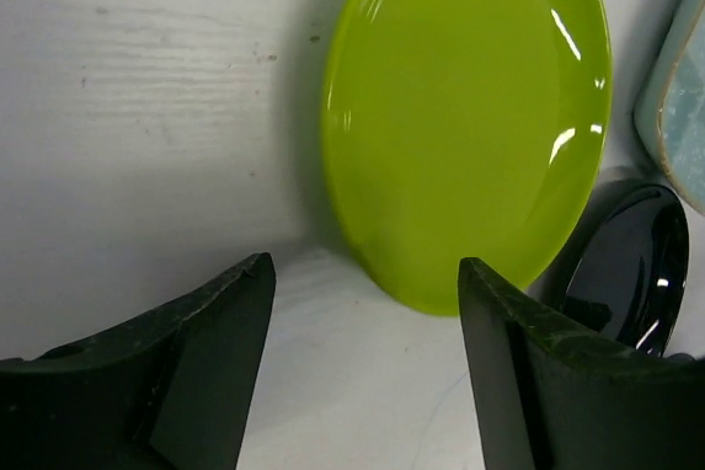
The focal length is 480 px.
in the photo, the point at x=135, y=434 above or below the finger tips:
below
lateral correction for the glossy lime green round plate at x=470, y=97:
right
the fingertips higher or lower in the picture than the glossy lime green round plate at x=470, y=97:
lower
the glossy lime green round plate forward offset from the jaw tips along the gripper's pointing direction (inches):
2.7
